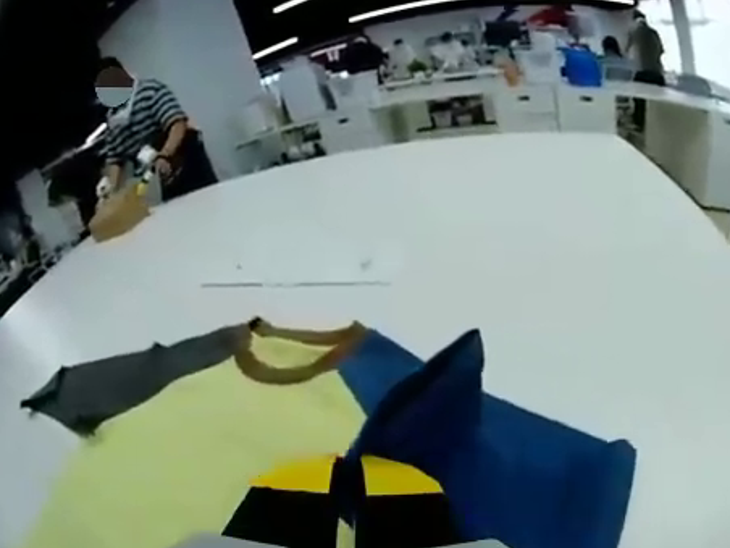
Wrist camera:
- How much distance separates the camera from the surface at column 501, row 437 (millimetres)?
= 181
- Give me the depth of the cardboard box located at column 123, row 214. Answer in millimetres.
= 1040
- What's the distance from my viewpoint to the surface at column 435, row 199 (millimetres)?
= 509
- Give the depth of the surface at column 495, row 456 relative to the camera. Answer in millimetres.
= 171
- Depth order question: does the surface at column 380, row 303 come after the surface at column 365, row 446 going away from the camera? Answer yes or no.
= yes
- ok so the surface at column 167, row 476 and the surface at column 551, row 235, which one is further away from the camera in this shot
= surface at column 551, row 235
